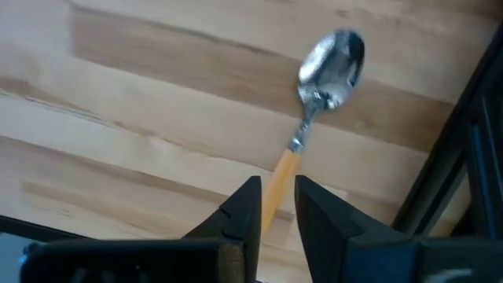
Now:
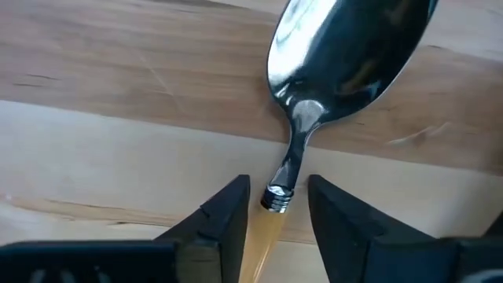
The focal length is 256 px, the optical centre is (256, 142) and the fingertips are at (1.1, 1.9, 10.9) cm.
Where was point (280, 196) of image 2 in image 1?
[297, 143]
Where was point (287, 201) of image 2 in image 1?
[300, 146]
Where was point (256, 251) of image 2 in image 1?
[280, 182]
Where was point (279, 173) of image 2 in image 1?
[298, 132]
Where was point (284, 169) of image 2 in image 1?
[301, 131]
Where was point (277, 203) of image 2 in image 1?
[296, 146]
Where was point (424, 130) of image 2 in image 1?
[371, 120]
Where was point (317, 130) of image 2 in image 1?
[318, 114]
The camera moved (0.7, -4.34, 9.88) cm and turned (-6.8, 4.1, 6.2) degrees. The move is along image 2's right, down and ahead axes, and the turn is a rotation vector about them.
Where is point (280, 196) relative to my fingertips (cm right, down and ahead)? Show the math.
Same point in image 1: (297, 143)
Lens distortion: small
With the camera's turn undone = (297, 143) rotated by (6.8, -4.1, -6.2) degrees = (277, 109)
Disparity in y = 109 - 196 = -87 px
Pixels from centre = 109 - 142 = -33 px
Depth = (focal length * move down - pixels from centre * move ahead) / disparity = (256 * (-4.34) - (-33) * 9.88) / (-87) = (-1111.04 - (-326.04)) / (-87) = -785 / (-87) = 9.0 cm
Right of the camera = (x - centre x) * depth / focal length = (280 - 256) * 9.0 / 256 = 0.8 cm
Down from the camera = (y - centre y) * depth / focal length = (196 - 142) * 9.0 / 256 = 1.9 cm
Offset = (right, down, depth) - fingertips = (0.8, 1.9, 9.0) - (1.1, 1.9, 10.9) = (-0.3, 0.0, -1.9) cm
Would the fingertips close on that exact spot? yes
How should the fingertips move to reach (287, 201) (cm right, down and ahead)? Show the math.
Same point in image 1: (300, 146)
Lens distortion: small
With the camera's turn undone = (300, 146) rotated by (6.8, -4.1, -6.2) degrees = (280, 112)
Disparity in y = 112 - 201 = -89 px
Pixels from centre = 112 - 142 = -30 px
Depth = (focal length * move down - pixels from centre * move ahead) / disparity = (256 * (-4.34) - (-30) * 9.88) / (-89) = (-1111.04 - (-296.4)) / (-89) = -814.64 / (-89) = 9.2 cm
Right of the camera = (x - centre x) * depth / focal length = (287 - 256) * 9.2 / 256 = 1.1 cm
Down from the camera = (y - centre y) * depth / focal length = (201 - 142) * 9.2 / 256 = 2.1 cm
Offset = (right, down, depth) - fingertips = (1.1, 2.1, 9.2) - (1.1, 1.9, 10.9) = (0.0, 0.2, -1.7) cm
Would the fingertips close on that exact spot? yes
